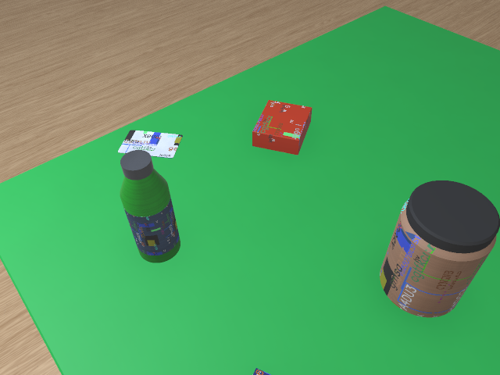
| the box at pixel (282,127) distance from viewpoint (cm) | 63.4 |
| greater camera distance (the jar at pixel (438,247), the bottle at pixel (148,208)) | bottle |
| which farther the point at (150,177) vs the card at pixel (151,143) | card at pixel (151,143) |
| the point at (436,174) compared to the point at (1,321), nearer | point at (436,174) |
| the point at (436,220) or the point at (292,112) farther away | point at (292,112) |
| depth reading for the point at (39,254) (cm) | 52.0 |
